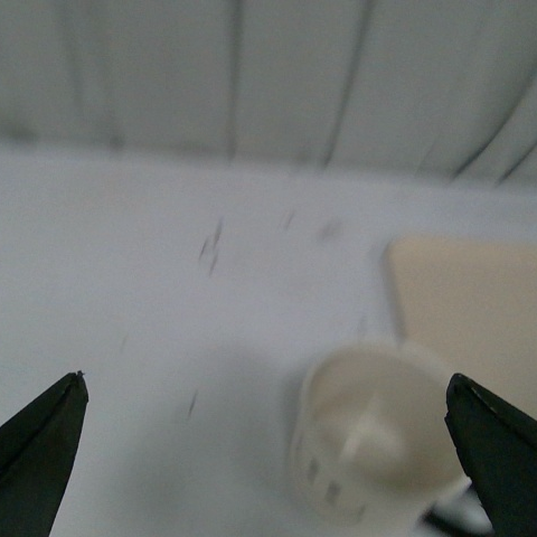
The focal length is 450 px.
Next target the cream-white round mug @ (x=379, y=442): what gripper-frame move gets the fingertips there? 10.4 centimeters right, 18.5 centimeters down and 13.1 centimeters forward to reach the cream-white round mug @ (x=379, y=442).
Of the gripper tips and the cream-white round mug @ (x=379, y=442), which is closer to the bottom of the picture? The cream-white round mug @ (x=379, y=442) is closer to the bottom edge than the gripper tips.
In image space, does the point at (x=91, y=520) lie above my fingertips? No.
